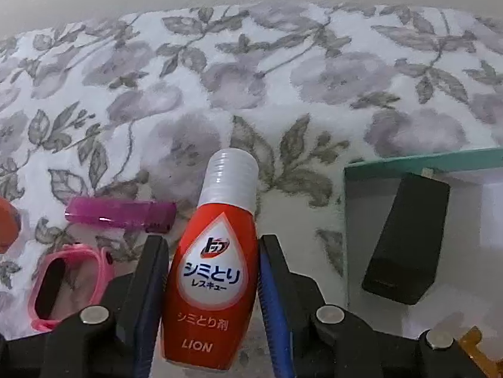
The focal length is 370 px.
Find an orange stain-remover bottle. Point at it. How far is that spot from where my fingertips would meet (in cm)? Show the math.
Where the fingertips would meet: pixel (210, 250), depth ≈ 12.9 cm
Orange stain-remover bottle: pixel (212, 282), depth ≈ 10.0 cm
Ahead = object depth - fingertip depth = 10.0 - 12.9 = -2.9 cm
Right of the fingertips ≈ 0.0 cm
Down from the fingertips ≈ 0.1 cm
Distance = √(ahead² + right² + down²) = √((-2.9)² + 0.0² + 0.1²) = 2.9 cm
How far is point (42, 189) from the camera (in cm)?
27.2
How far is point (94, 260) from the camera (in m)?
0.220
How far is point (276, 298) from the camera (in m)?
0.088
